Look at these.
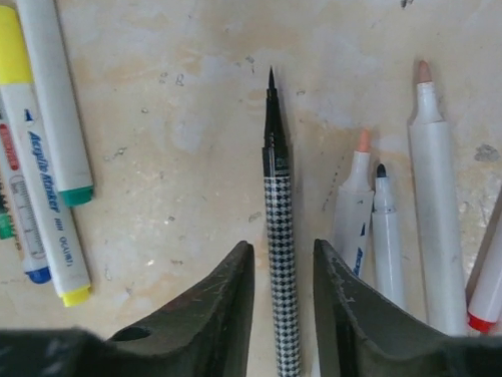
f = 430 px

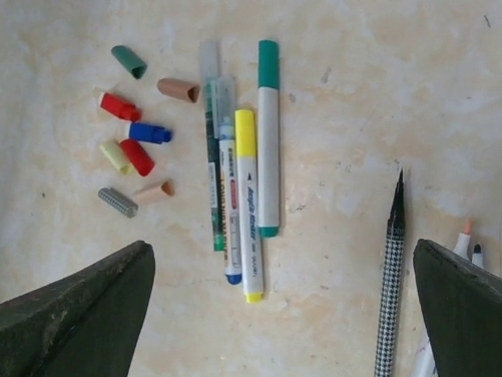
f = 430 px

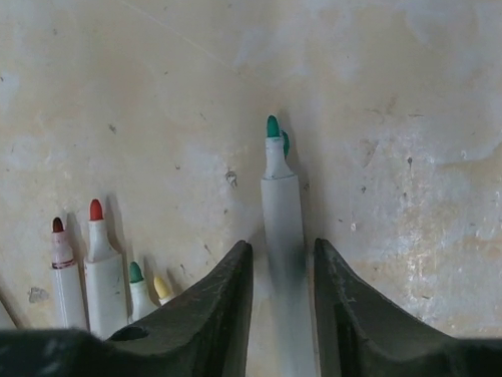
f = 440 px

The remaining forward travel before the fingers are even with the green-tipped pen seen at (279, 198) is 0.4 in.
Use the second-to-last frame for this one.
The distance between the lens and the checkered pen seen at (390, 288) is 9.2 in.
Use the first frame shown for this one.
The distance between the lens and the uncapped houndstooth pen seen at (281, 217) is 6.1 in.
